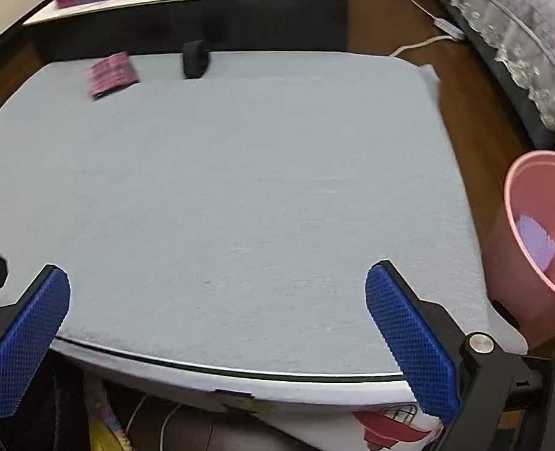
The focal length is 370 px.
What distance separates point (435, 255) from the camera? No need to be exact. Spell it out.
Thirty-one centimetres

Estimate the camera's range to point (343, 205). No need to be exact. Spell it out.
Thirty-five centimetres

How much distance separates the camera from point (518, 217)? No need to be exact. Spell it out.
Fifty-one centimetres

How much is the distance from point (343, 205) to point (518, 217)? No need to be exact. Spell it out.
Thirty-seven centimetres

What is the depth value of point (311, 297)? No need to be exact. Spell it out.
Thirty centimetres

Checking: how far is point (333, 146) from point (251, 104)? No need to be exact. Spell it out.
Twelve centimetres

